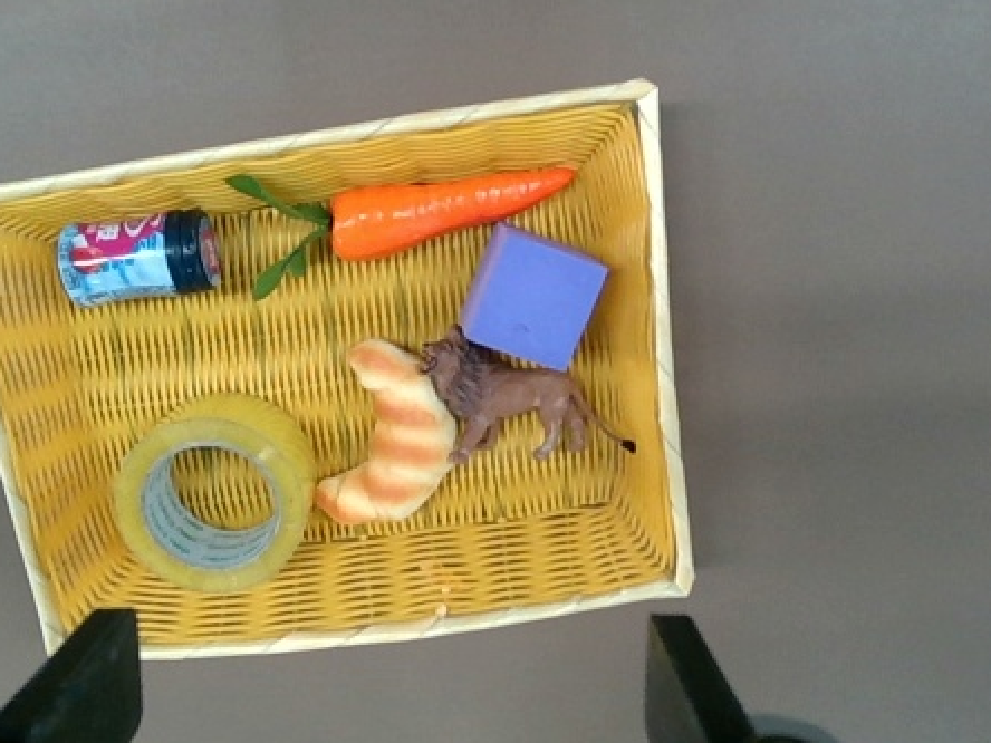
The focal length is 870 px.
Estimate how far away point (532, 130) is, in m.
0.462
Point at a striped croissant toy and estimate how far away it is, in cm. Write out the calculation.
Position in the image: (416, 429)
Edges: (374, 521), (412, 355)
Apparent size = √((412 − 374)² + (521 − 355)²) = 170 px
Actual size ≈ 10.4 cm
Depth = focal length × actual size ÷ apparent size = 870 × 10.4 ÷ 170 = 53.2 cm
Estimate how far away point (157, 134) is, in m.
0.512
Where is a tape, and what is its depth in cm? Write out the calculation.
Position in the image: (197, 556)
Edges: (147, 567), (293, 422)
Apparent size = √((293 − 147)² + (567 − 422)²) = 206 px
Actual size ≈ 12.1 cm
Depth = focal length × actual size ÷ apparent size = 870 × 12.1 ÷ 206 = 51.1 cm
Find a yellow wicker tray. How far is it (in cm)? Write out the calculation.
Position in the image: (521, 538)
Edges: (289, 137), (372, 642)
Apparent size = √((372 − 289)² + (642 − 137)²) = 512 px
Actual size ≈ 29.1 cm
Depth = focal length × actual size ÷ apparent size = 870 × 29.1 ÷ 512 = 49.4 cm
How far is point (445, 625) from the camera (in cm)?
50.2
